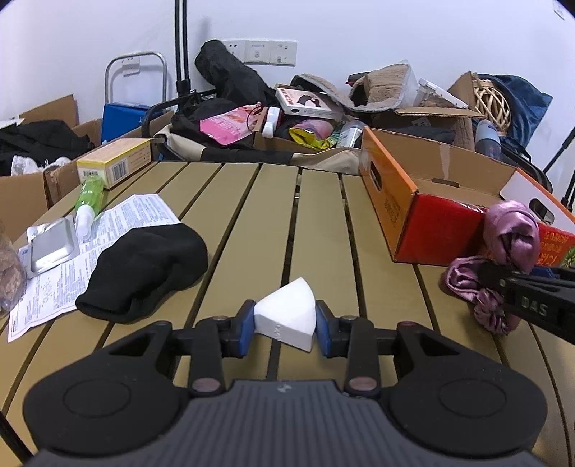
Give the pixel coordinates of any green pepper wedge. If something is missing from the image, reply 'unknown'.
unknown
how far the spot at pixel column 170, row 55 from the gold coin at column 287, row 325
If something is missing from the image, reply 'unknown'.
unknown
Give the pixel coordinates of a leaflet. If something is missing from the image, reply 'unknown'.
column 107, row 233
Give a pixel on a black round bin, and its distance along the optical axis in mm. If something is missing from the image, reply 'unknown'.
unknown
